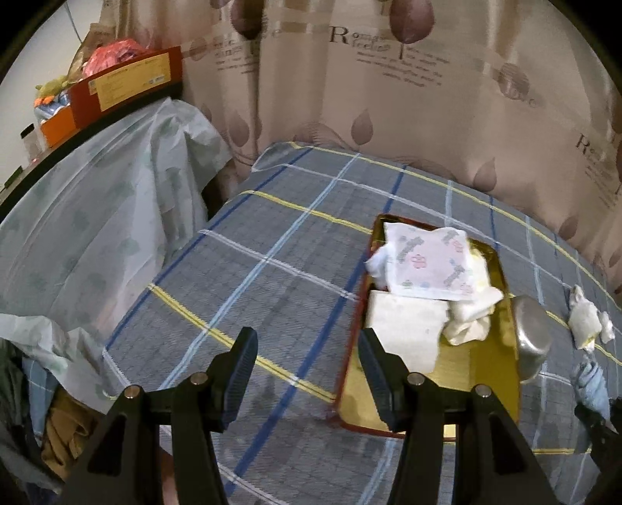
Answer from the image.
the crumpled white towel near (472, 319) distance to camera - 0.197 m
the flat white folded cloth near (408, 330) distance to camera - 0.182 m
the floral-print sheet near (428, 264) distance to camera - 0.200 m
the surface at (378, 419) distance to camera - 0.172 m
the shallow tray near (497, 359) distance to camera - 0.185 m
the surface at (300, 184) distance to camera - 0.396 m
